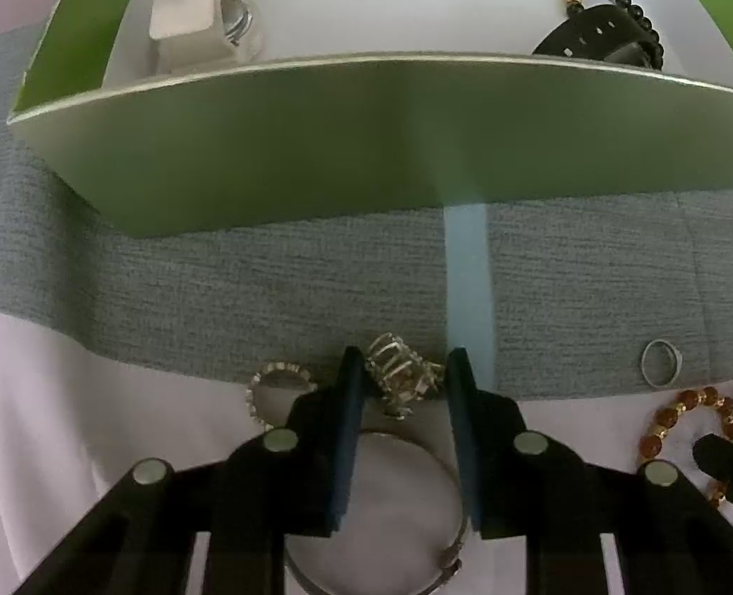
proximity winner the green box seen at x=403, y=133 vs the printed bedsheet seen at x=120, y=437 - the green box
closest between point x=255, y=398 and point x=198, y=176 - point x=198, y=176
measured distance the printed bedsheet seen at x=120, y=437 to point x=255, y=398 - 4.6cm
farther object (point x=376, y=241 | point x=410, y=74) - point x=376, y=241
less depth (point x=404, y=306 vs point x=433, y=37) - point x=404, y=306
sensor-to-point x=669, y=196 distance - 15.0cm
